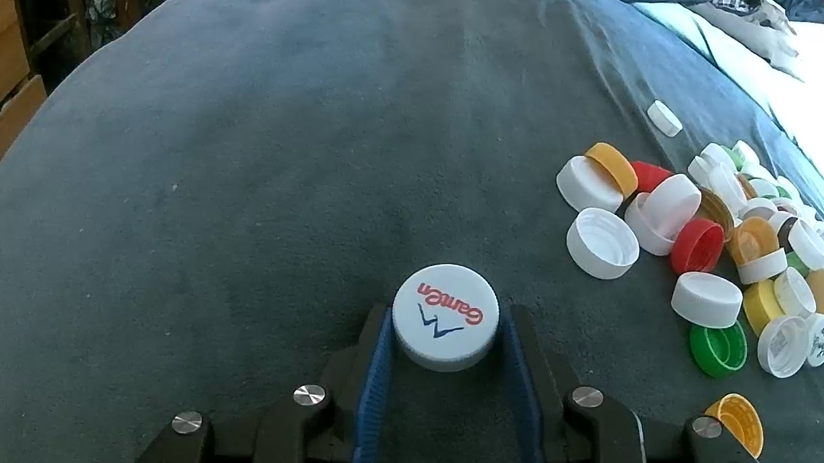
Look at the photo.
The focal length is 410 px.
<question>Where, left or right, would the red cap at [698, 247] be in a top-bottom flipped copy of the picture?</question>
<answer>right</answer>
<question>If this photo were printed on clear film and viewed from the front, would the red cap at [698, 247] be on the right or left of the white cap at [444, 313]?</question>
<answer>right</answer>
